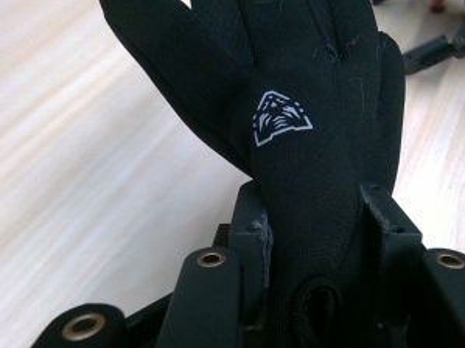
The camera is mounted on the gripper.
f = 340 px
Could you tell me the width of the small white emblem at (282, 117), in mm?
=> 15
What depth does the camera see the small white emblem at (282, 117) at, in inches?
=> 3.7
